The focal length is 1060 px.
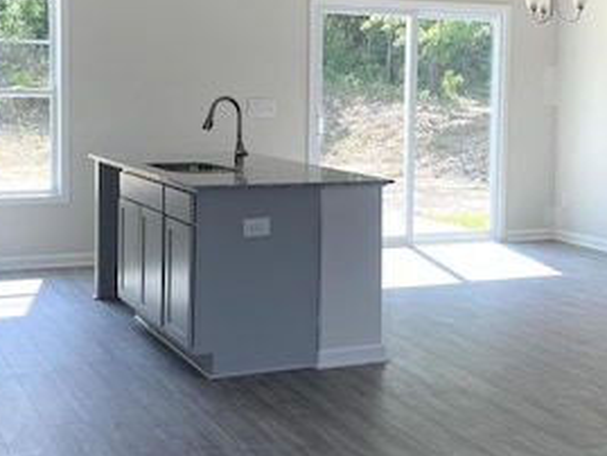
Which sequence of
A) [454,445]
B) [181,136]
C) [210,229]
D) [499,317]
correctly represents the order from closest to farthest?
[454,445] < [210,229] < [499,317] < [181,136]

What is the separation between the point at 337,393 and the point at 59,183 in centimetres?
358

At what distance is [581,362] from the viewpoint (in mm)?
5208

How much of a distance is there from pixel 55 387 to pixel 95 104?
321cm

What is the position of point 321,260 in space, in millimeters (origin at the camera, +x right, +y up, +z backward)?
(88, -150, -5016)

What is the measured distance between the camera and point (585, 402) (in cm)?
456

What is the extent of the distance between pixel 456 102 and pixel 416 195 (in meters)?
0.86

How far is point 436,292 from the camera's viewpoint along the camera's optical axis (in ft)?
22.7

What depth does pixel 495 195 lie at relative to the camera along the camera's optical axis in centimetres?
901

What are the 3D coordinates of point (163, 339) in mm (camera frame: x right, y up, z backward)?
(-704, -558, -5475)

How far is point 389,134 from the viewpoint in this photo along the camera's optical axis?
8.67 m

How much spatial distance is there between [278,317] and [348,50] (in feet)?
12.7

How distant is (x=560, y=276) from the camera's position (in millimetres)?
7444

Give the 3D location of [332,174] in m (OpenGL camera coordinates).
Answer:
(0.15, 0.26, -5.17)

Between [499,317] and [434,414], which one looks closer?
[434,414]

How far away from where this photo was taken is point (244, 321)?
16.2ft

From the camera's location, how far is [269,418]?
438 cm

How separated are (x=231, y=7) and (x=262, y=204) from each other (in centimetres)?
339

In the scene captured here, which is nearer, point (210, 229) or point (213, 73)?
point (210, 229)

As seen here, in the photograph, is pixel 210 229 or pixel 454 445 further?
pixel 210 229

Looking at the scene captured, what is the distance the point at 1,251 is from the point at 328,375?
3402mm

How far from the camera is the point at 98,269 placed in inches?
258

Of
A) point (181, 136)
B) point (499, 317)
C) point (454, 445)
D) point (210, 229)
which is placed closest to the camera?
point (454, 445)
